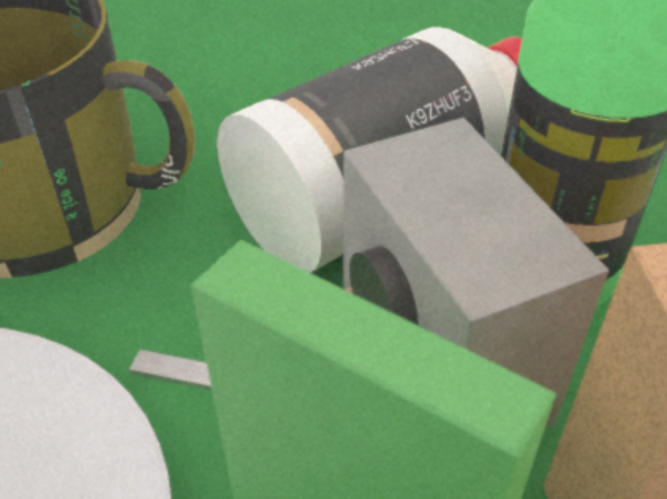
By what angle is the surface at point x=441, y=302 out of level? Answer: ~90°
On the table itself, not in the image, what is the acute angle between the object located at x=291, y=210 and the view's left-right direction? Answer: ~39°
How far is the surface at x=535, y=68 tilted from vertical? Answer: ~0°
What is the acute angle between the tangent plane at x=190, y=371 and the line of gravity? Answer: ~89°
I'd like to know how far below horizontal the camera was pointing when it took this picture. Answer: ~44°
